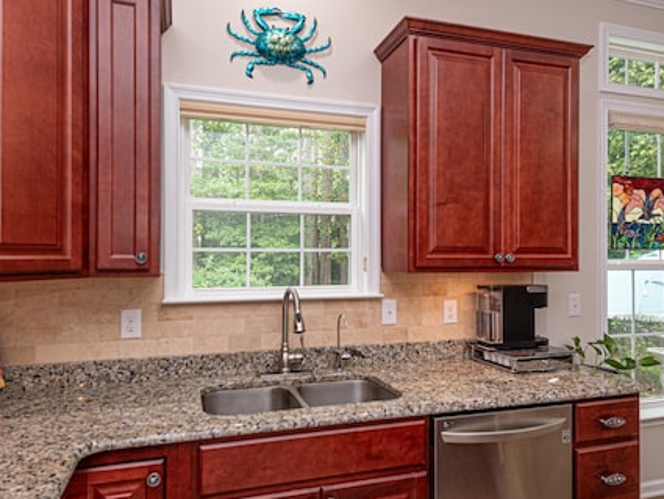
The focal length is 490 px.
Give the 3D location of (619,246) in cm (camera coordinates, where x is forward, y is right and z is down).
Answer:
(294, 169, -2)

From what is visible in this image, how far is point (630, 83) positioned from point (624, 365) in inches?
66.2

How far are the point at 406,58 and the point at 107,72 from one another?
1.23m

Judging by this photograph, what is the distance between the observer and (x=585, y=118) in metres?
2.83

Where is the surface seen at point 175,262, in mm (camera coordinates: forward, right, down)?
(2163, -693, 56)

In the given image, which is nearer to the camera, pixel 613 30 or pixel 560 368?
pixel 560 368

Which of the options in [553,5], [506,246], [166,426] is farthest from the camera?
[553,5]

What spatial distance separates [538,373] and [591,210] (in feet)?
3.68

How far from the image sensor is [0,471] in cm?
120

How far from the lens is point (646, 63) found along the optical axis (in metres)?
3.09

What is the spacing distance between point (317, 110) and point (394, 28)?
1.66 ft

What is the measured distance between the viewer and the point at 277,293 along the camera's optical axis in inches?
91.2

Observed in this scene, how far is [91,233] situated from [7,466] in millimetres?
785

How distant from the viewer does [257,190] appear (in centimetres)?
238

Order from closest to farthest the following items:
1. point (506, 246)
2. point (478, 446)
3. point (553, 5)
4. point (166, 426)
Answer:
point (166, 426), point (478, 446), point (506, 246), point (553, 5)

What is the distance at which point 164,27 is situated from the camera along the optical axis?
2.09 meters

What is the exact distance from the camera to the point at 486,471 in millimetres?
1843

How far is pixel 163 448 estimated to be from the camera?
1.49 meters

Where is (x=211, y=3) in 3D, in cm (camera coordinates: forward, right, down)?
(222, -54, -111)

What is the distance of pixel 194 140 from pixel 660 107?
2719 millimetres

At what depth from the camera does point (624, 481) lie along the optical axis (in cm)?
208

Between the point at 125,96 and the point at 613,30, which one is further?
the point at 613,30
